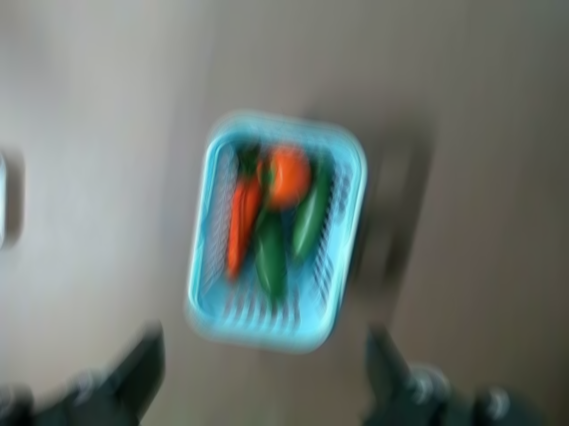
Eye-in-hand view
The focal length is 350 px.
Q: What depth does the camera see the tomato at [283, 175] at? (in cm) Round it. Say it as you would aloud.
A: Forty-nine centimetres
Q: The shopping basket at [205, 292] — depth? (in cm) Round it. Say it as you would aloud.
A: Forty-nine centimetres
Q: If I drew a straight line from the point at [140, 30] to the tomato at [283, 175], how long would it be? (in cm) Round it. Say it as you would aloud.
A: Thirty-two centimetres
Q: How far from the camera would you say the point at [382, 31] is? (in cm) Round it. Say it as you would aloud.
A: Fifty-three centimetres
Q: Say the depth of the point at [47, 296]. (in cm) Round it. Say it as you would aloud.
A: Sixty centimetres
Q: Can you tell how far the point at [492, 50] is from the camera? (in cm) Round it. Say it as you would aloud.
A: Fifty-four centimetres
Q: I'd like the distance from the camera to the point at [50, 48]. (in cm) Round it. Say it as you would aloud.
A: Fifty-four centimetres
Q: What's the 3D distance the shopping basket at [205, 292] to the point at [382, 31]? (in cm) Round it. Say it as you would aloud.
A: Forty-eight centimetres
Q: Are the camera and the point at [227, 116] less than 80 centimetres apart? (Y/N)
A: Y
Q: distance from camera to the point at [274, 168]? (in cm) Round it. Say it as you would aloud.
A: Forty-nine centimetres
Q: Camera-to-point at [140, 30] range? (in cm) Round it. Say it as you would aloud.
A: Fifty-three centimetres
